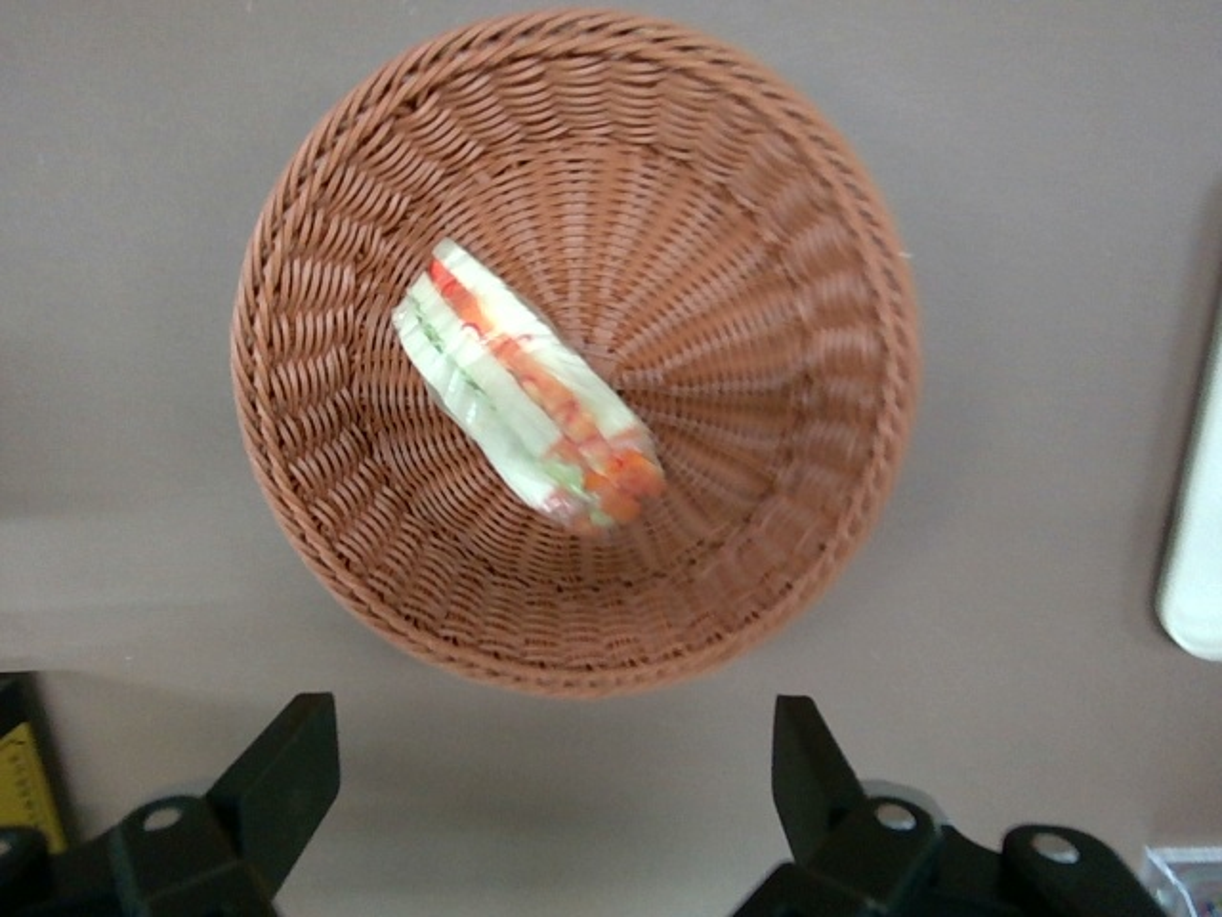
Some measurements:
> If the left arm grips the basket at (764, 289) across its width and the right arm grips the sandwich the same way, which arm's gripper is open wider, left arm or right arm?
left arm
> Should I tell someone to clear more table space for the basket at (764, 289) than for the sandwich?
yes
